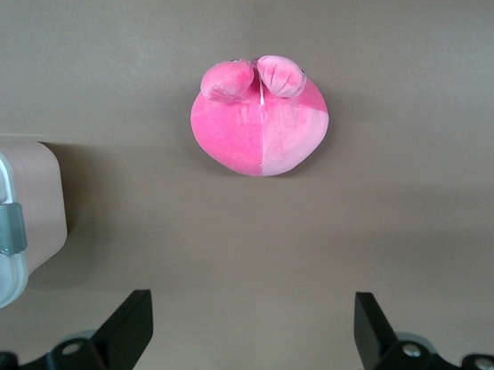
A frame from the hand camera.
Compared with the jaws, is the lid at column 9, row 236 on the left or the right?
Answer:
In the photo, the lid at column 9, row 236 is found to the left of the gripper.
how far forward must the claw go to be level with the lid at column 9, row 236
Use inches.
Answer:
Projected onto the approach axis, the distance from the fingertips to the lid at column 9, row 236 comes to 10.3 in.
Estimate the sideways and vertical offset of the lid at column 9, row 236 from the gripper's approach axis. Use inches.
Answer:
To line the gripper up with the lid at column 9, row 236 in its own frame, it should move 12.8 in left and 1.8 in down.
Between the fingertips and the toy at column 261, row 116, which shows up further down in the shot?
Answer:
The fingertips are further down in the shot.
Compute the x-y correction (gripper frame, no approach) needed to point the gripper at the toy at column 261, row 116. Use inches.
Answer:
The sideways and vertical offset from the gripper's axis to the toy at column 261, row 116 is 0.3 in left and 3.9 in up.
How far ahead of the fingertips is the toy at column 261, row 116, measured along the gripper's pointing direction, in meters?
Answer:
The axial distance from the jaws to the toy at column 261, row 116 is 0.250 m.
